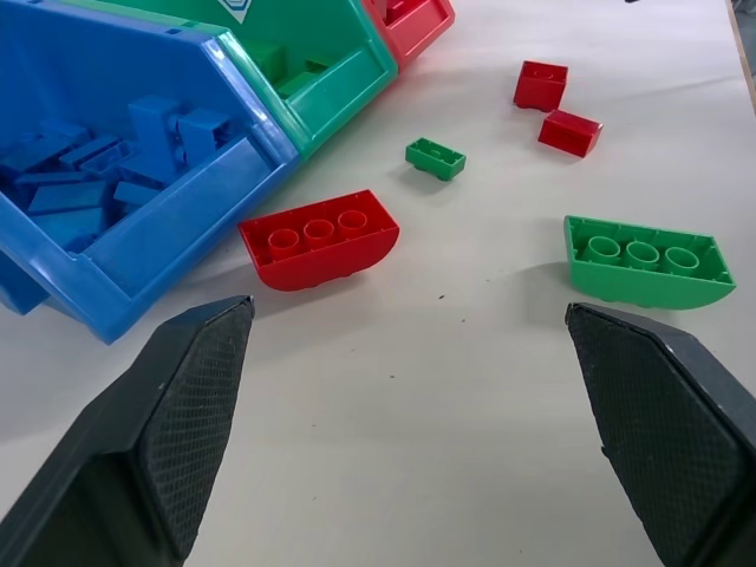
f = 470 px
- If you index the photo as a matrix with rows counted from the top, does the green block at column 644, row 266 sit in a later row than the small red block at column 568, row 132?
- Yes.
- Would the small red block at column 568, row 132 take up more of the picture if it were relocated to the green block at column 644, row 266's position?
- Yes.
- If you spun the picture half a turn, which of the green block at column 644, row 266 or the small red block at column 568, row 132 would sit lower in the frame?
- The small red block.
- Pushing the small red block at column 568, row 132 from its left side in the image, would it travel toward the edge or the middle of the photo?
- The edge.
